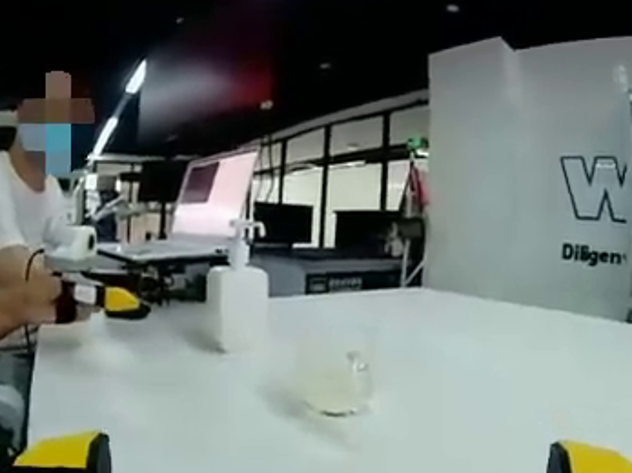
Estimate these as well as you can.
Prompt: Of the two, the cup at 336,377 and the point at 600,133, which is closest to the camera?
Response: cup at 336,377

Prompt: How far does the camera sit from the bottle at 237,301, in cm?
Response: 54.3

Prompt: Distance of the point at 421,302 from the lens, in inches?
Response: 40.2

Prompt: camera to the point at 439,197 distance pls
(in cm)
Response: 292.4

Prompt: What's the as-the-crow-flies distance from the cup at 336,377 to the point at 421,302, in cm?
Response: 74.0

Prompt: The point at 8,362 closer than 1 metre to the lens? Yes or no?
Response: yes

